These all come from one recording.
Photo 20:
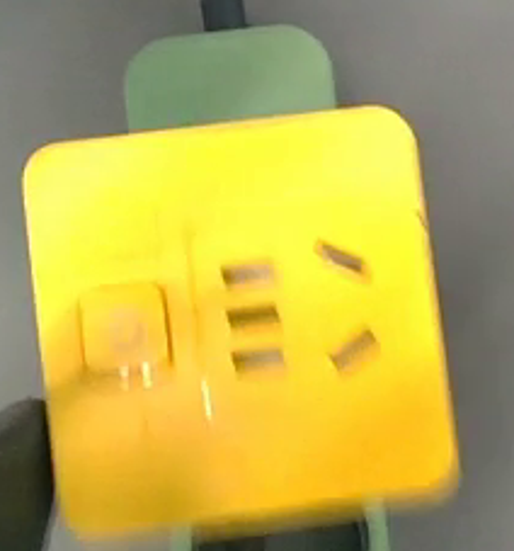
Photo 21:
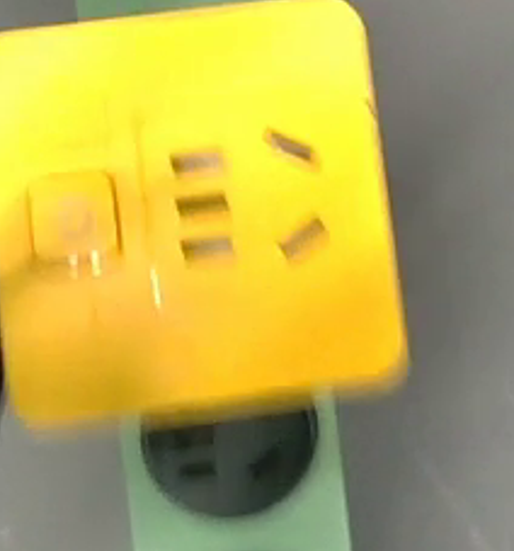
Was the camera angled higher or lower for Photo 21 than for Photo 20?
lower
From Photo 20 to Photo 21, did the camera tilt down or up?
down
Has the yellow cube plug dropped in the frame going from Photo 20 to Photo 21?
no
